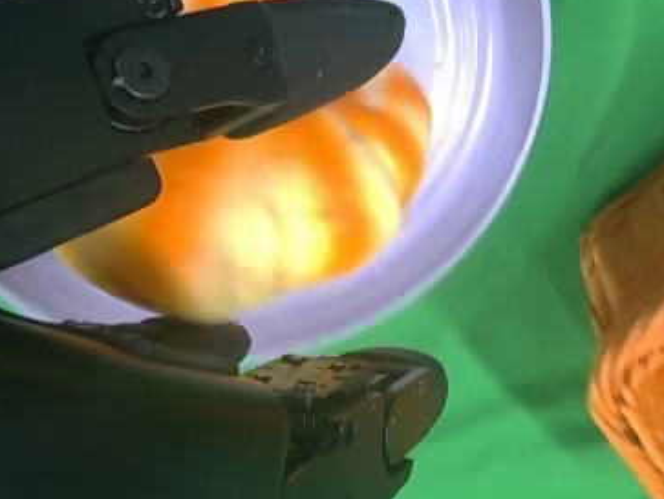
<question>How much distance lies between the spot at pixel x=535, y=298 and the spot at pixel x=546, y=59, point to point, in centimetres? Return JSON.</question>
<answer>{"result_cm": 11.9}</answer>
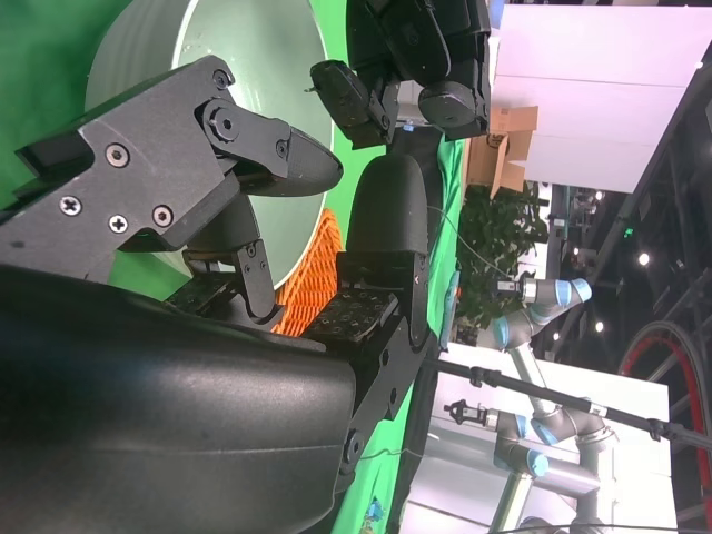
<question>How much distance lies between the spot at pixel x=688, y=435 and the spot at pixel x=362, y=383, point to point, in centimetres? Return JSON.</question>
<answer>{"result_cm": 93.2}</answer>
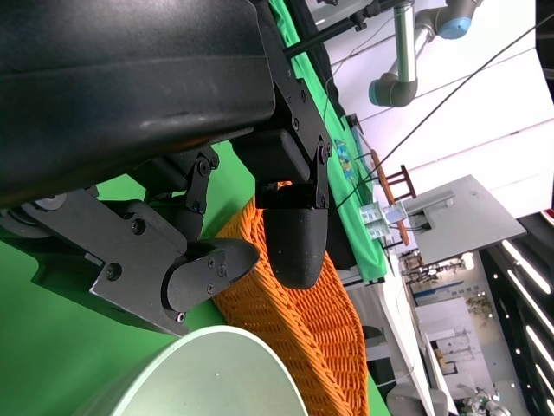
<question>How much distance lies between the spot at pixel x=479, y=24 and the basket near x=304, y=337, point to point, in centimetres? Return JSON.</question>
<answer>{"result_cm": 185.3}</answer>
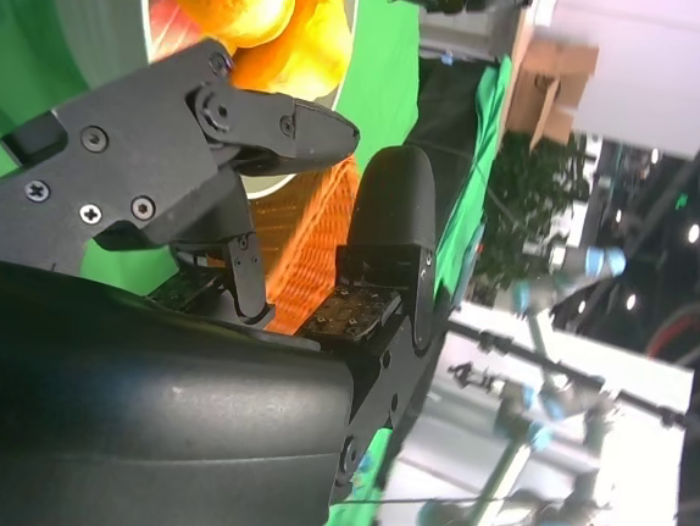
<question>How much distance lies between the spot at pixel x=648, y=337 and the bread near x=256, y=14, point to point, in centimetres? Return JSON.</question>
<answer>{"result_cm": 576.4}</answer>
